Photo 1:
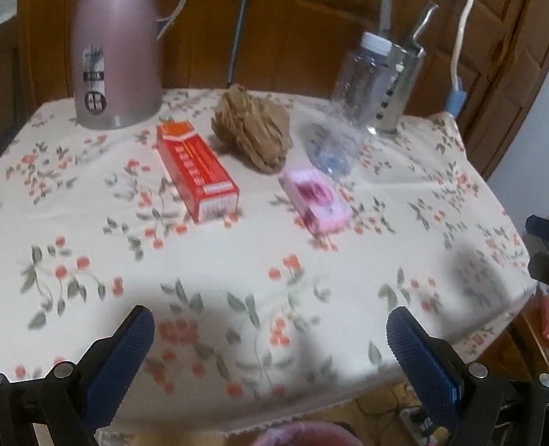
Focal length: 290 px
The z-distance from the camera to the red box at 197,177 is 9.7 inches.
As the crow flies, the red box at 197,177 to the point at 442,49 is 26.9 inches.
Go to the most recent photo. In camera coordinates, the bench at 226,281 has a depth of 8.6 inches.
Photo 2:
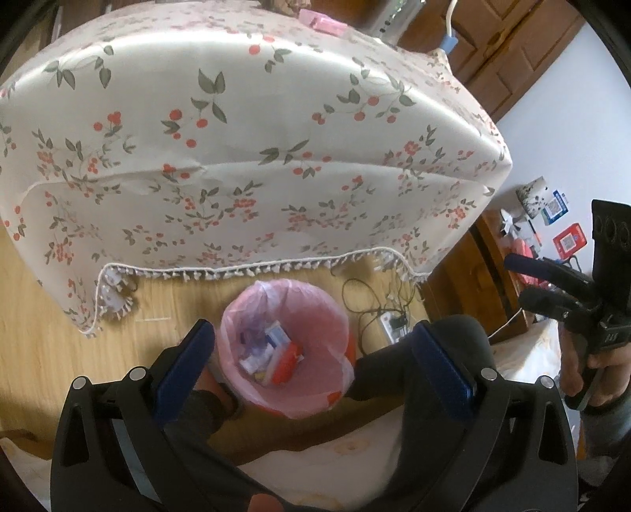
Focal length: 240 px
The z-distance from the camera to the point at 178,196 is 9.8 inches.
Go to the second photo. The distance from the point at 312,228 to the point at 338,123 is 8.2 inches.
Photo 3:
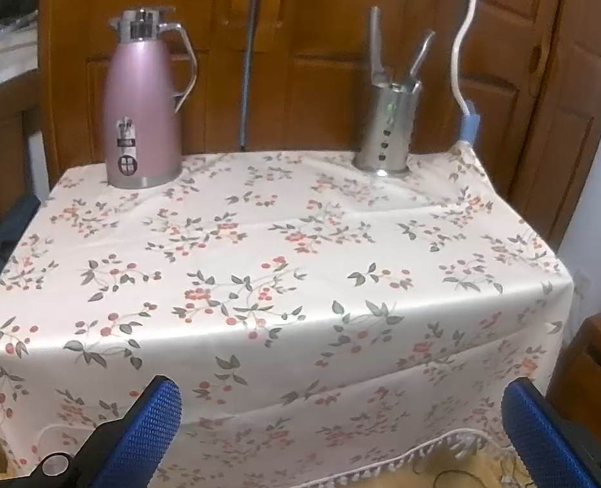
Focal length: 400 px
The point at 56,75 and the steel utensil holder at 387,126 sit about 25.3 inches from each other.
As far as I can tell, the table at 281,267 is 18.1 inches from the camera.
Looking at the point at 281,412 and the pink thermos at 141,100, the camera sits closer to the point at 281,412.
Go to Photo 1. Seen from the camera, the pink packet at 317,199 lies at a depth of 11.0 inches.
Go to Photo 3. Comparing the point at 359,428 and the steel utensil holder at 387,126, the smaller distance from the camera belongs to the point at 359,428.
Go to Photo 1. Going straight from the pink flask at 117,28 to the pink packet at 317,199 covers 12.5 inches.
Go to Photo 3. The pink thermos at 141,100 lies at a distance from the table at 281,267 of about 14.0 inches.
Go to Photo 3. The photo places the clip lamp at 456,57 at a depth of 25.3 inches.
